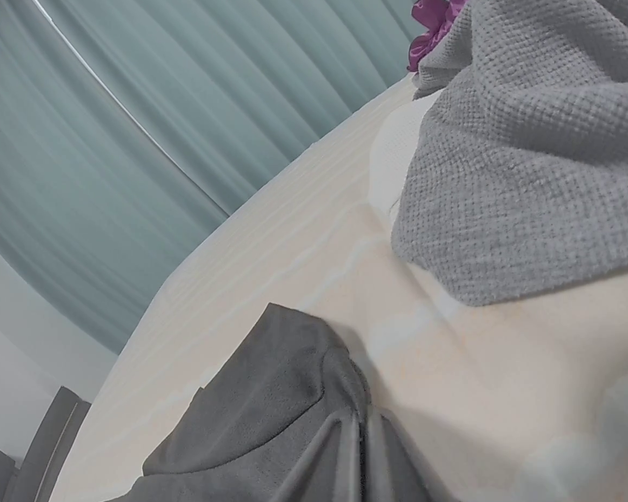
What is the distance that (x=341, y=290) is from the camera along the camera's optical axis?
170 mm

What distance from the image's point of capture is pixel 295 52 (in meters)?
1.094

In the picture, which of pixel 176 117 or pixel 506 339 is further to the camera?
pixel 176 117

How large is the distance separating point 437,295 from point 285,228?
0.280 metres

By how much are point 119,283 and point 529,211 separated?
214.0 centimetres

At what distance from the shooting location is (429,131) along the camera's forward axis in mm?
125

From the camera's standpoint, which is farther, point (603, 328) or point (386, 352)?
point (386, 352)

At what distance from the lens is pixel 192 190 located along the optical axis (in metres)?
1.382

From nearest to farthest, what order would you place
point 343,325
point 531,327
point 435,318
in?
1. point 531,327
2. point 435,318
3. point 343,325

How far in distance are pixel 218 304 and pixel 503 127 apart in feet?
1.105

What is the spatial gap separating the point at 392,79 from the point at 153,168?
1235 millimetres

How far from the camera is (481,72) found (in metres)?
0.084

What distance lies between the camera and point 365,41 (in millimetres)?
1067

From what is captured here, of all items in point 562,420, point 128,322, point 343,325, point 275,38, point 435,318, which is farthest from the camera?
point 128,322

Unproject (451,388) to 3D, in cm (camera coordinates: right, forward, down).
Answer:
(4.6, 8.0, 4.7)

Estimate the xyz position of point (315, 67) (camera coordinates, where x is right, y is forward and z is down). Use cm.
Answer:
(-1.4, 112.3, -81.4)

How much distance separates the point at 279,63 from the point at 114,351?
2.456 metres

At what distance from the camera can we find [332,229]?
0.822ft

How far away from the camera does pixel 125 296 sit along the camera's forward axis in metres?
1.748

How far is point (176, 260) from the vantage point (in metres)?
1.580

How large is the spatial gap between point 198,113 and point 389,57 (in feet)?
2.989

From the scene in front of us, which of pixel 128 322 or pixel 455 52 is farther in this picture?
pixel 128 322

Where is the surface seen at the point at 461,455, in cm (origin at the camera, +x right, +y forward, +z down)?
(4.2, 6.3, 6.1)
